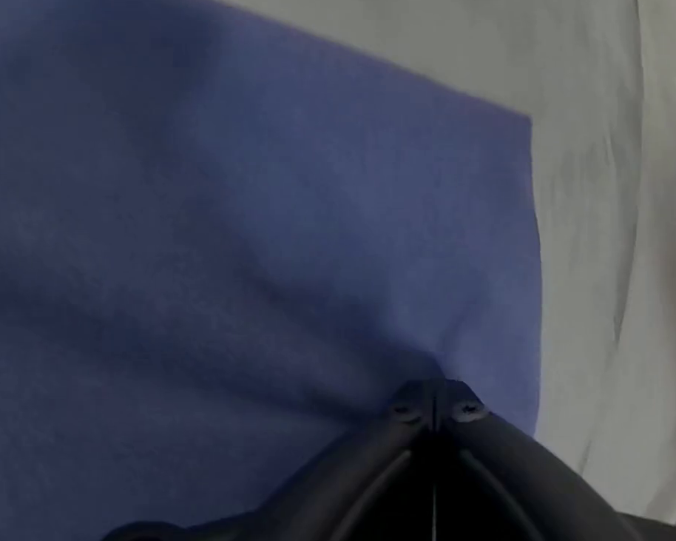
the surface at (538, 125) depth (from camera) ... 6.3 inches
extra camera distance the surface at (586, 295) compared to the surface at (112, 192) ... 1.3 inches
the surface at (262, 481) distance to camera ... 4.7 inches
the surface at (673, 38) vs the surface at (428, 67) depth delta ... 2.5 inches
sensor-to-surface at (147, 251) distance ... 4.8 inches
